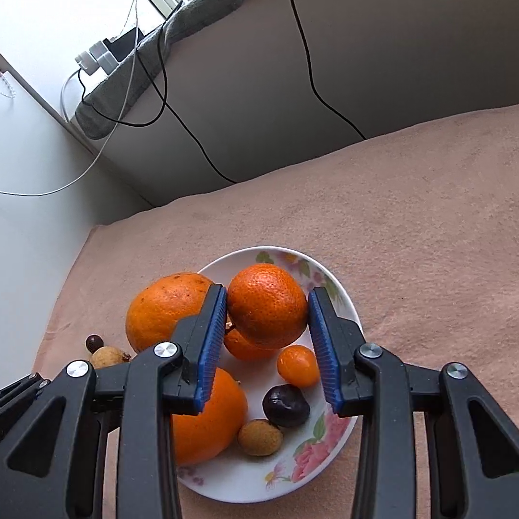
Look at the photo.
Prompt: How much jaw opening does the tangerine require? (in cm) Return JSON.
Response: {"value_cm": 3.0}

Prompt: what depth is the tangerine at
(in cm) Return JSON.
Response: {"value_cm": 10.7}

